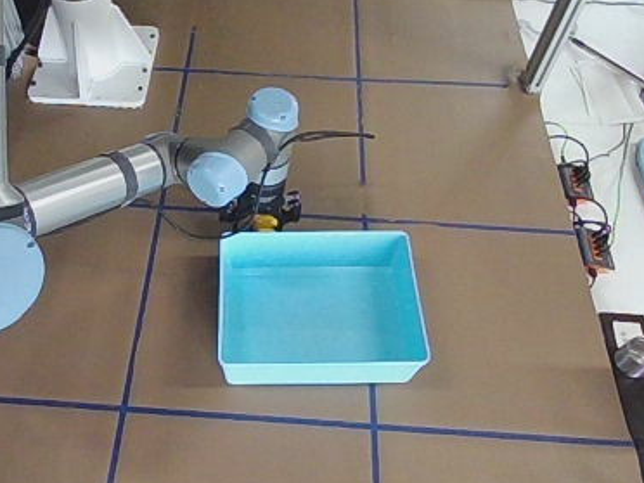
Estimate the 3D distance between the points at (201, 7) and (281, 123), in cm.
83.4
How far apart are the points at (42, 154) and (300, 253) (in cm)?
59.0
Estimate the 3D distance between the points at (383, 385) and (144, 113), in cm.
76.3
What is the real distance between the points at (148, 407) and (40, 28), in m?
0.895
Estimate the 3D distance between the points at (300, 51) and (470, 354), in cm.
81.4
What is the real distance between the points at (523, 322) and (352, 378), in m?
0.332
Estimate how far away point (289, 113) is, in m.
0.916
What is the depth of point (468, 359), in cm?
107.4
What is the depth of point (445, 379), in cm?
105.4
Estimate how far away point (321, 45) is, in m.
1.531
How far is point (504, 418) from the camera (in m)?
1.014
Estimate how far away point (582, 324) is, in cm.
110.9
